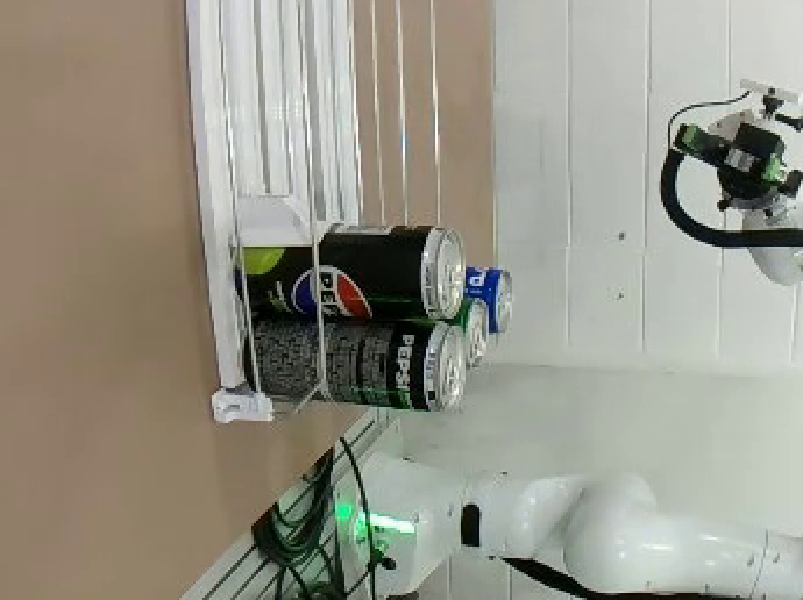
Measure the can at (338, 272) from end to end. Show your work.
Physical span ~ 13.5 cm
Edges: (243, 272), (464, 272)
Span in pixels = 464 - 243 = 221 px
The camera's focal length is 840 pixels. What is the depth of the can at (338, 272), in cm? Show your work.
Distance from the camera = focal length * physical span / span in pixels = 840 * 13.5 / 221 = 51.3 cm
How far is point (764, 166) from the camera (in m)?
0.909
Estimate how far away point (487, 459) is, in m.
2.138
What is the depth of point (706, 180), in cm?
185.5
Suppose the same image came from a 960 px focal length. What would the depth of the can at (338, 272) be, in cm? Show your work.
Distance from the camera = focal length * physical span / span in pixels = 960 * 13.5 / 221 = 58.6 cm
